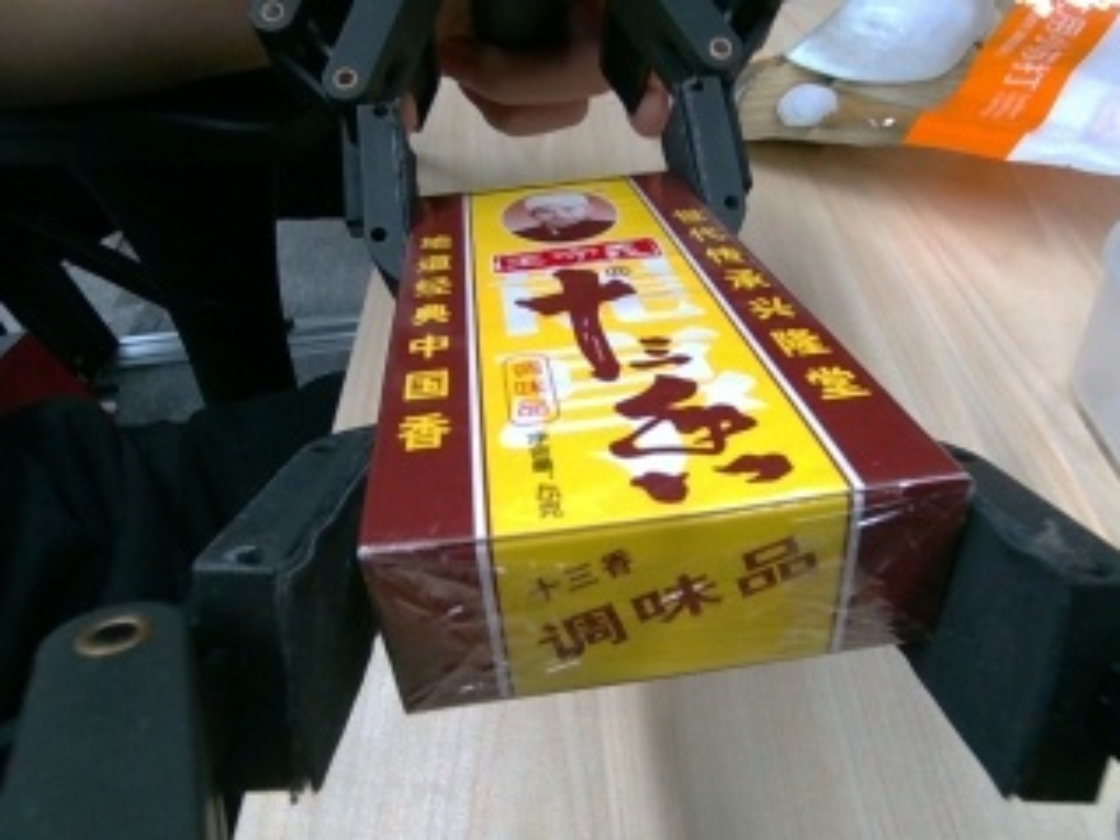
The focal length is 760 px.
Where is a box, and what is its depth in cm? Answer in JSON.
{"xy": [666, 502], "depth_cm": 6.9}
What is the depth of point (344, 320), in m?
1.368
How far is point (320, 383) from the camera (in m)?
0.381
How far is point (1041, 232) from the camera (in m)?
0.277
